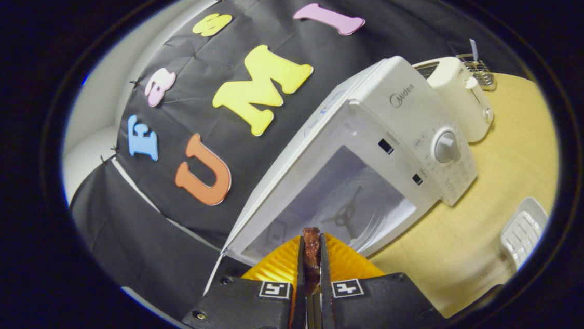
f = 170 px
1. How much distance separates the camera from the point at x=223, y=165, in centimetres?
Maybe 64.7cm.
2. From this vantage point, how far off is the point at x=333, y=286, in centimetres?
The camera is 5.7cm from the point at x=333, y=286.
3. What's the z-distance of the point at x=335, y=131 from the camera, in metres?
The point at x=335, y=131 sits about 0.143m away.
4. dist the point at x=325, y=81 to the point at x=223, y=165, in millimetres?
About 540mm apart.
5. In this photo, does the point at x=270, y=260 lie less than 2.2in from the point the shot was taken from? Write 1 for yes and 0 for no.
0
